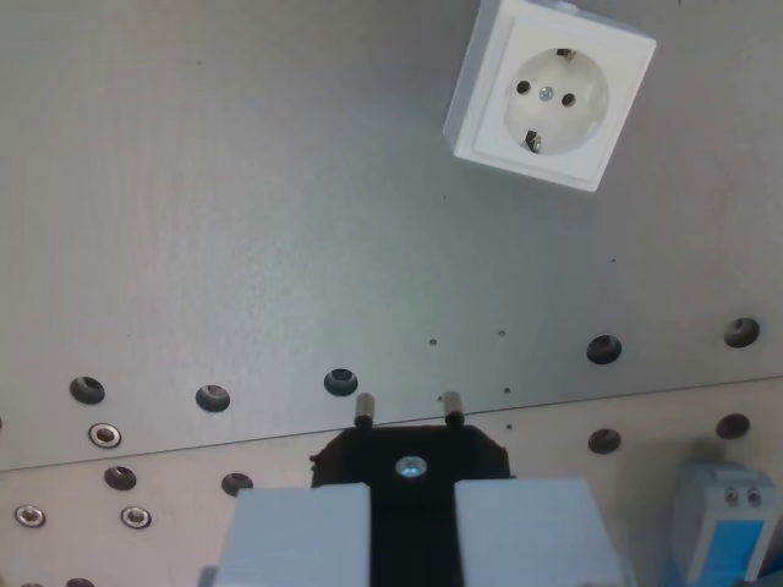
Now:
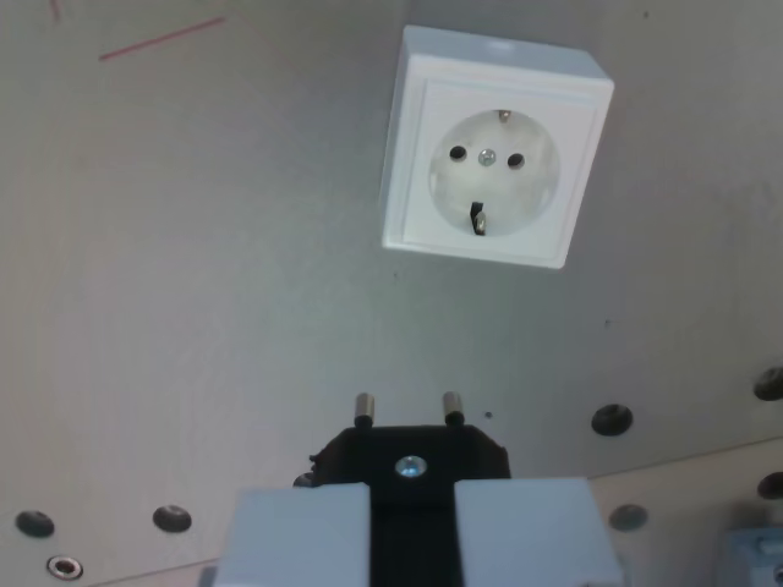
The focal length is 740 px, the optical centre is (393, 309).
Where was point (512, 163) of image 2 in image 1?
[565, 101]
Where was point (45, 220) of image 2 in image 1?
[159, 109]
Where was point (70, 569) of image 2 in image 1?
[109, 438]
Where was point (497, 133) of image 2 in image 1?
[557, 74]
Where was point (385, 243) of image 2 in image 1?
[456, 153]
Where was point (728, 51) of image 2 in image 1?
[740, 42]
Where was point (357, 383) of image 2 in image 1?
[396, 290]
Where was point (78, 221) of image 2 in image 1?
[187, 114]
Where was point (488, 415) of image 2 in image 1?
[500, 333]
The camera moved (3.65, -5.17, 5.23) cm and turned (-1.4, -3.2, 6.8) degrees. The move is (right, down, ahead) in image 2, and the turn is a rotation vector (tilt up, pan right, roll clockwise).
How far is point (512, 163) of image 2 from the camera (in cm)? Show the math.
Match in image 1: (565, 101)
Lens distortion: small
Without the rotation = (565, 101) rotated by (1.4, 3.2, -6.8) degrees = (583, 56)
Disparity in y = 56 - 163 = -107 px
Pixels from centre = 56 - 309 = -253 px
Depth = (focal length · move down - pixels from centre · move ahead) / disparity = (740 · (-5.17) - (-253) · 5.23) / (-107) = (-3825.8 - (-1323.19)) / (-107) = -2502.61 / (-107) = 23.4 cm
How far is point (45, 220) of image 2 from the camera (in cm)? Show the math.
Match in image 1: (159, 109)
Lens distortion: small
Without the rotation = (159, 109) rotated by (1.4, 3.2, -6.8) degrees = (180, 120)
Disparity in x = 180 - 45 = 135 px
Pixels from centre = 180 - 393 = -213 px
Depth = (focal length · move right - pixels from centre · move ahead) / disparity = (740 · 3.65 - (-213) · 5.23) / 135 = (2701 - (-1113.99)) / 135 = 3814.99 / 135 = 28.3 cm
